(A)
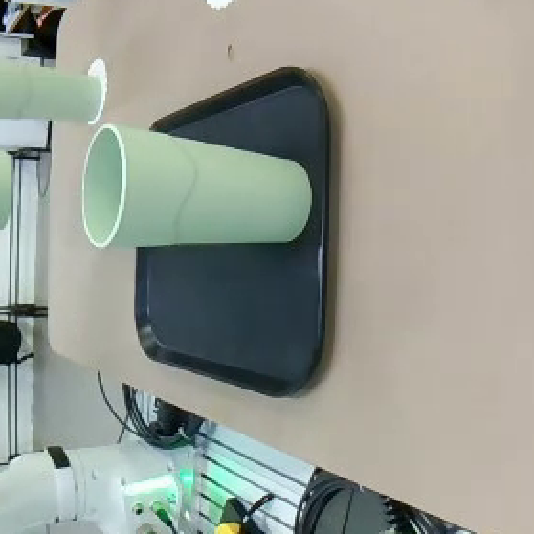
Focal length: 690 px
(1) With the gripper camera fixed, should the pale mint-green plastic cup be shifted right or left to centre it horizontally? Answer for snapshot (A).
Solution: right
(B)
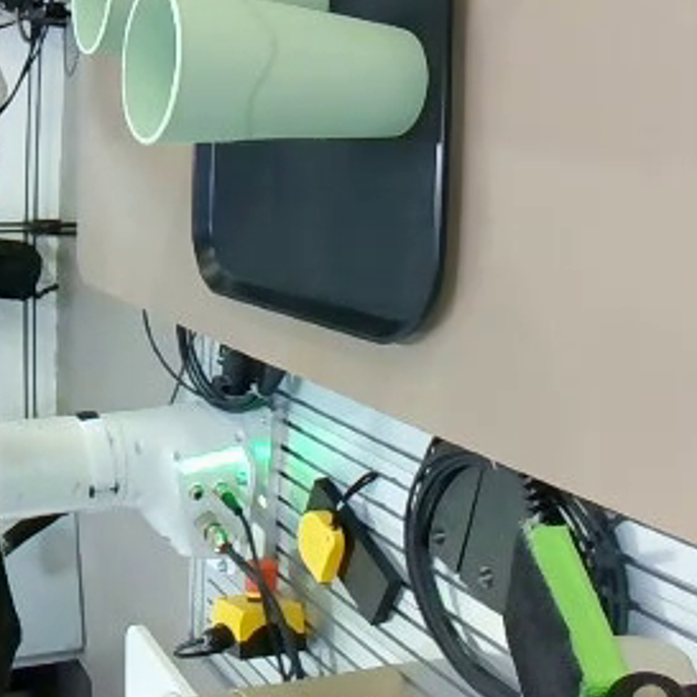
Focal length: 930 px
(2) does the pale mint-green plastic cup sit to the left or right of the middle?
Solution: left
